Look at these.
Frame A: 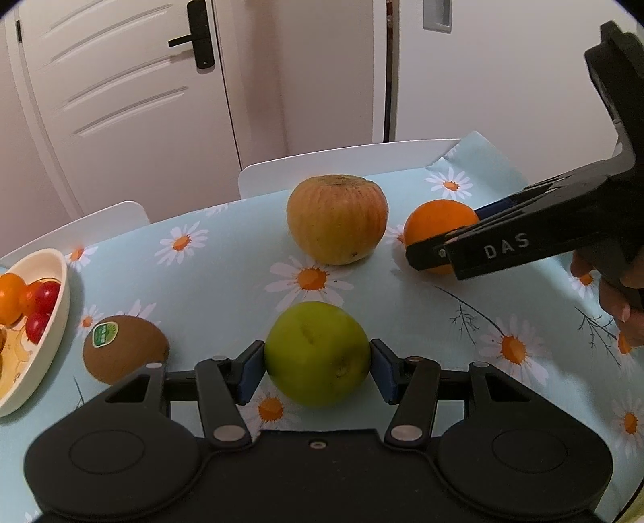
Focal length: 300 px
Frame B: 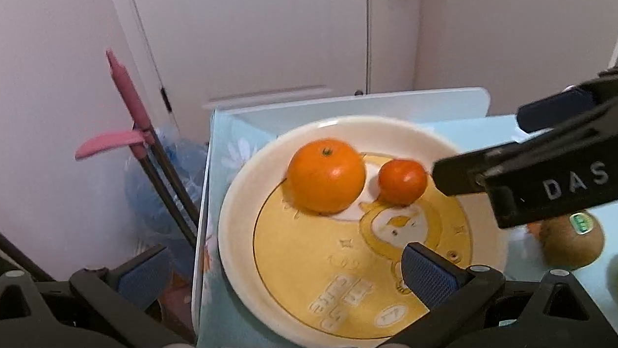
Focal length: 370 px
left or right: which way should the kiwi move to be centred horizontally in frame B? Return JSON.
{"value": "left"}
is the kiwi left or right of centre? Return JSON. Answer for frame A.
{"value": "left"}
